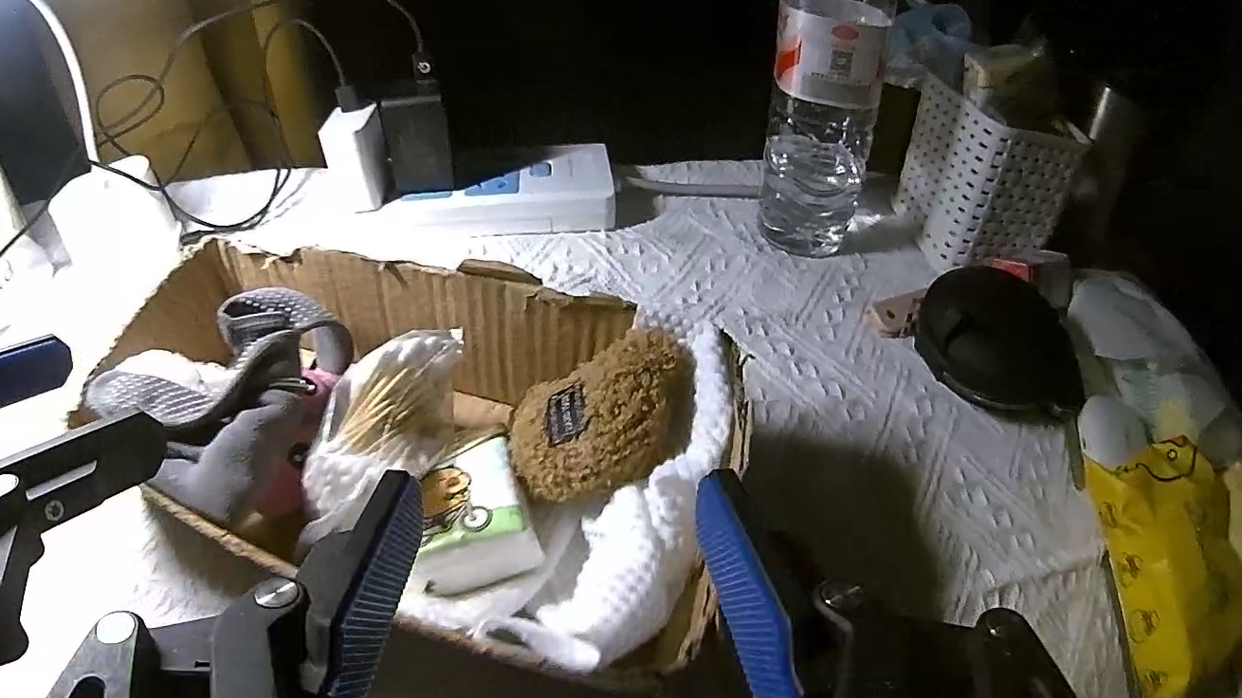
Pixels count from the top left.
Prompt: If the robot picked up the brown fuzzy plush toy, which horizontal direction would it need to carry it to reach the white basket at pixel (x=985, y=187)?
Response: right

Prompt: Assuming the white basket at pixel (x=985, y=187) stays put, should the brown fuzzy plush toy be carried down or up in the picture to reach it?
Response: up

